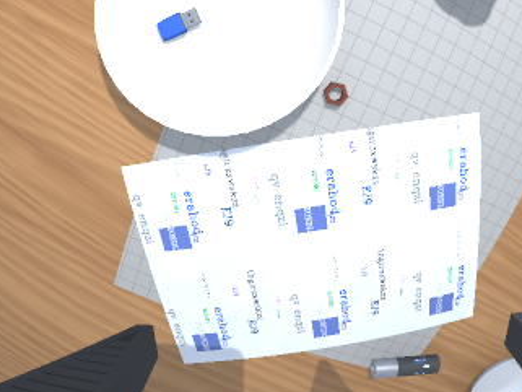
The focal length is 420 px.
Question: Is the camera more than 0.5 meters away from the bowl seen at <240, 4>?
Answer: No

Question: Which is at less depth: the battery seen at <405, 366> or the plug seen at <178, 23>? Reply in plain English.
Answer: Comparing the battery seen at <405, 366> with the plug seen at <178, 23>, the nearer to the camera is the plug.

Question: What's the depth to the nut seen at <337, 102>? No need to be exact. Reply in plain English.
Answer: The camera's distance to the nut seen at <337, 102> comes out to 0.30 meters.

